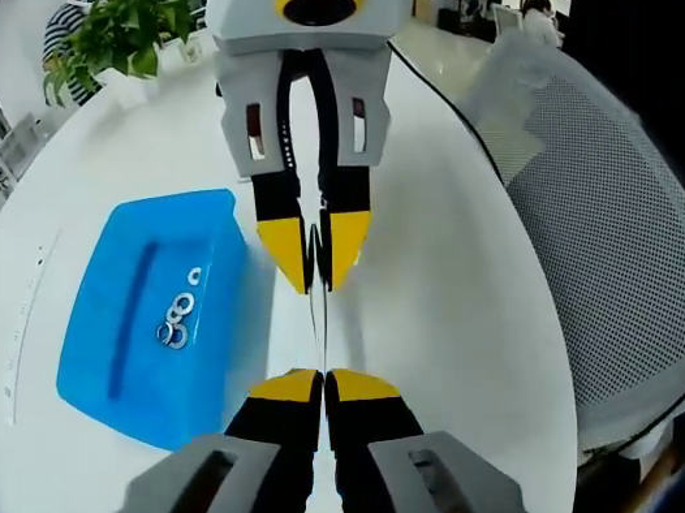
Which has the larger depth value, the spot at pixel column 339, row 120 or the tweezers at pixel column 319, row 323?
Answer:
That's the tweezers at pixel column 319, row 323.
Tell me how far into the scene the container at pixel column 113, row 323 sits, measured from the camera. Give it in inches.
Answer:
Estimated at 6.3 inches.
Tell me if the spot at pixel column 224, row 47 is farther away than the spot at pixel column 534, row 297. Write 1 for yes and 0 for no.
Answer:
0
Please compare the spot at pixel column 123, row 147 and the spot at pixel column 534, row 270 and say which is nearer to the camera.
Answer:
That would be the spot at pixel column 534, row 270.
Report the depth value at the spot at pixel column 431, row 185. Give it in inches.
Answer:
The camera is 9.7 inches from the spot at pixel column 431, row 185.
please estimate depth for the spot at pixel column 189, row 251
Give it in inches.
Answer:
Close to 8.2 inches.
